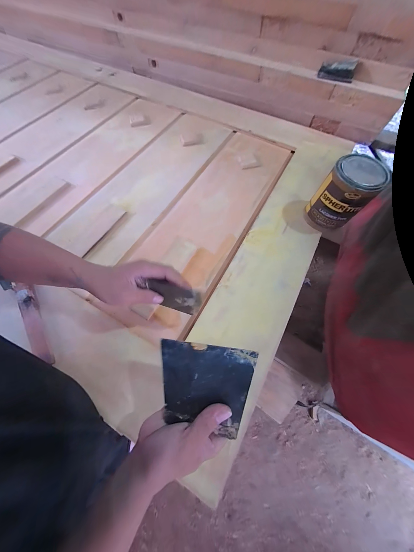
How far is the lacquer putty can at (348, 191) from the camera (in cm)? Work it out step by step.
Endpoints: (307, 223), (376, 159)
True span ≈ 21.9 cm
Apparent span = √((376 - 307)² + (223 - 159)²) = 94 px
Focal length ≈ 180 px
Depth = focal length × true span / apparent span = 180 × 21.9 / 94 = 41.9 cm
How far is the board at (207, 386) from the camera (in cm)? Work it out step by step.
Endpoints: (218, 346), (218, 436)
True span ≈ 10.6 cm
Apparent span = 436 - 346 = 90 px
Depth = focal length × true span / apparent span = 180 × 10.6 / 90 = 21.2 cm
